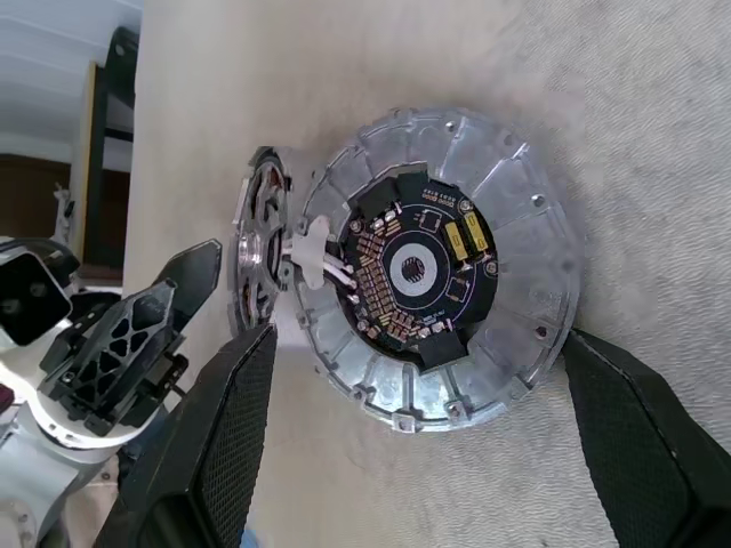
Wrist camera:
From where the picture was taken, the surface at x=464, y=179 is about 0.116 metres away.
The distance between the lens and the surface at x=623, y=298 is 0.101 metres.
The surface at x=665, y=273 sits 0.095 metres from the camera.
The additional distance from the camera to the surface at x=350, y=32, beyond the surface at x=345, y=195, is 0.063 metres.
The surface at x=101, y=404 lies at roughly 0.191 metres from the camera.
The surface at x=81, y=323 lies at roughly 0.217 metres from the camera.
